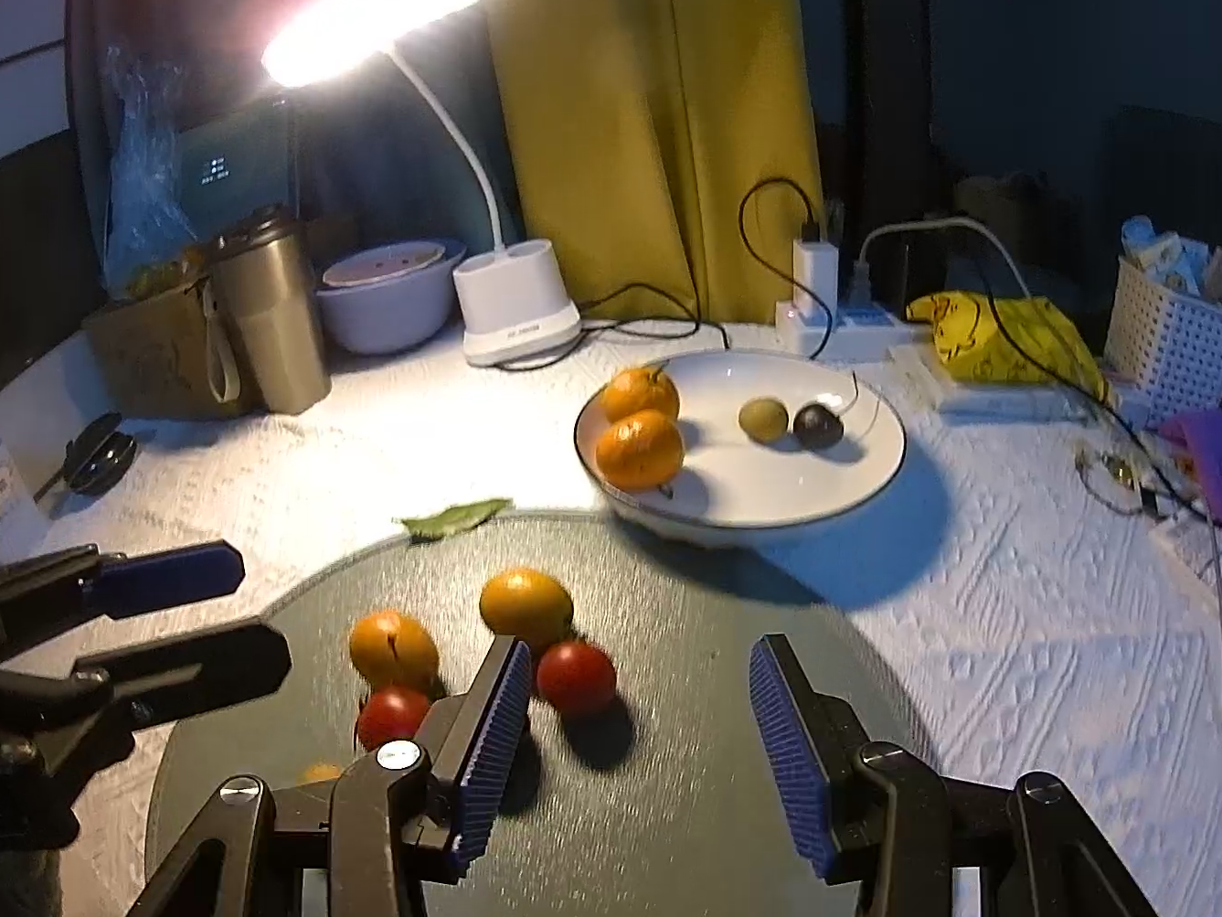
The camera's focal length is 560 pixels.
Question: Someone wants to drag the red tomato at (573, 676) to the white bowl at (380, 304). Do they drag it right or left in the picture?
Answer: left

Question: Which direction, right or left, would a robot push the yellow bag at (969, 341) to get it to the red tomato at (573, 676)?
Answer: left

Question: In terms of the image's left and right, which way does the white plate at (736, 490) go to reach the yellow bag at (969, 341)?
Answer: right

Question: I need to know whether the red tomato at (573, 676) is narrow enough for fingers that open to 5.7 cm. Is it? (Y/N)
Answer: Y.

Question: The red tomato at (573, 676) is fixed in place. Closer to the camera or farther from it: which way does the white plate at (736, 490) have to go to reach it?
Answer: closer

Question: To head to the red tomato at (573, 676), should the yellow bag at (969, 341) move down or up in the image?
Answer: down

